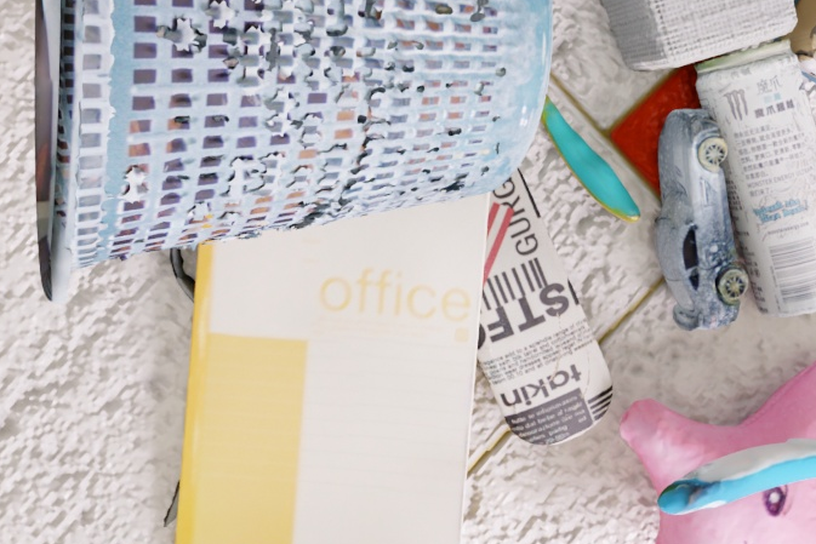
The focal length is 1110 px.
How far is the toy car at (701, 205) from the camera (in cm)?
60.5
